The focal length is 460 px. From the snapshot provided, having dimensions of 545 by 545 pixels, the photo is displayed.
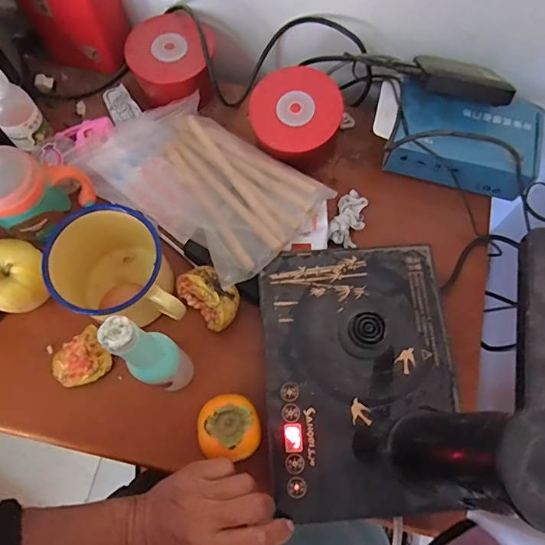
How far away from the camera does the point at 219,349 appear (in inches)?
19.36

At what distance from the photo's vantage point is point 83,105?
1.974ft

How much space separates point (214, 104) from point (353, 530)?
69.6 centimetres

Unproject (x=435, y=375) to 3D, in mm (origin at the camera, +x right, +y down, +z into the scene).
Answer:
(158, 100, 445)

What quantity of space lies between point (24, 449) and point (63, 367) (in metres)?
0.952

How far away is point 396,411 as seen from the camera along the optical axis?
0.432 meters

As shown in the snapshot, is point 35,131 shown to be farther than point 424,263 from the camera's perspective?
Yes

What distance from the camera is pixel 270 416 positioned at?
17.03 inches

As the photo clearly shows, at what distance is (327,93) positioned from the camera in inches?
20.30

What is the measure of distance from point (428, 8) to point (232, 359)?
18.27 inches

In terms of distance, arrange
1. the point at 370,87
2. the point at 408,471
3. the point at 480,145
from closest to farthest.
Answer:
1. the point at 408,471
2. the point at 480,145
3. the point at 370,87

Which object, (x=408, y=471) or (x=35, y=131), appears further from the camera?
(x=35, y=131)

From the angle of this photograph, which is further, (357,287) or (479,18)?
(479,18)

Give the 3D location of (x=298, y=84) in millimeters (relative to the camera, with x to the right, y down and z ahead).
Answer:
(30, -215, 523)

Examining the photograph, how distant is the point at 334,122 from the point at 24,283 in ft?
1.212

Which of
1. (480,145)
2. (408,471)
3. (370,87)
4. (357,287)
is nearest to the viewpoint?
(408,471)

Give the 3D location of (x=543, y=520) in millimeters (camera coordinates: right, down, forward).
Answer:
(134, 122, 226)

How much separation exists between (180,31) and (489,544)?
611 millimetres

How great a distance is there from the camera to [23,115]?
0.528 metres

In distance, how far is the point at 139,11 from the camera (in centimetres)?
60.2

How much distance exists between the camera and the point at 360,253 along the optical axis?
0.489 m

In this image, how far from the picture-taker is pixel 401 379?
1.456ft

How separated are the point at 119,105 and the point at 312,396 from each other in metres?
0.435
